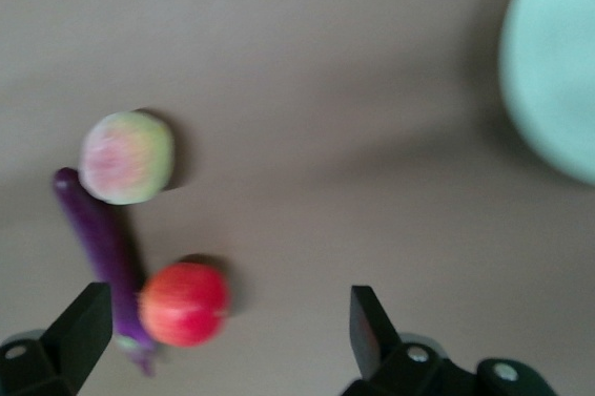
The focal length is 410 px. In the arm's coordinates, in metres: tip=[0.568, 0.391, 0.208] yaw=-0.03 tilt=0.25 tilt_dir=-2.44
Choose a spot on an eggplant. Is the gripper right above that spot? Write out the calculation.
Eggplant: pixel (101, 240)
Going straight down, the gripper lands at: (289, 149)
Gap right in the image: about -0.174 m
Gap up in the image: about -0.087 m
Image right, in the arm's axes = (cos(yaw), sin(yaw)) = (cos(-0.03), sin(-0.03)) = (1.000, -0.030)
Image up, in the arm's axes = (-sin(yaw), cos(yaw)) = (0.030, 1.000)
Move = gap right * image right + gap up * image up = -0.174 * (1.000, -0.030) + (-0.087) * (0.030, 1.000) = (-0.177, -0.082) m
New position = tip + move = (0.568, 0.391) + (-0.177, -0.082) = (0.391, 0.309) m
Length of the move = sqrt((-0.177)^2 + (-0.082)^2) = 0.195 m
Lined up (within 0.02 m)? 0.195 >= 0.02, so no
